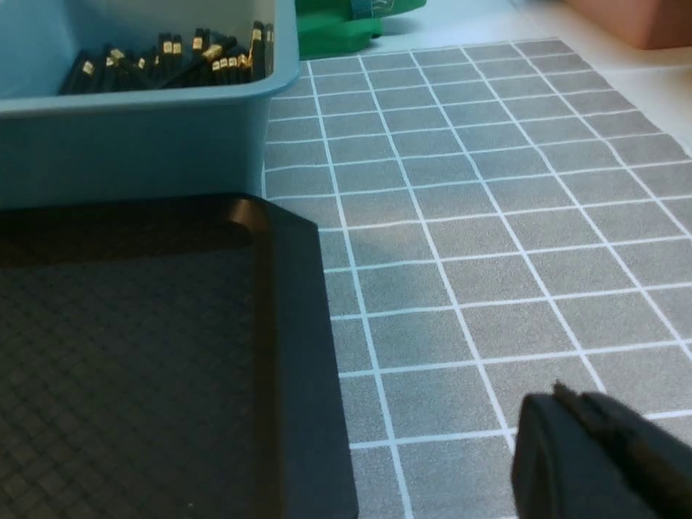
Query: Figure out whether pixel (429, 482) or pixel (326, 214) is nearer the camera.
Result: pixel (429, 482)
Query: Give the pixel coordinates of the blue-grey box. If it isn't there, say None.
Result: (98, 152)
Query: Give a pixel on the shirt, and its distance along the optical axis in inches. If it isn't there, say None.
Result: None
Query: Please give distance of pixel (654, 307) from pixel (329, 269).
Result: 6.1 in
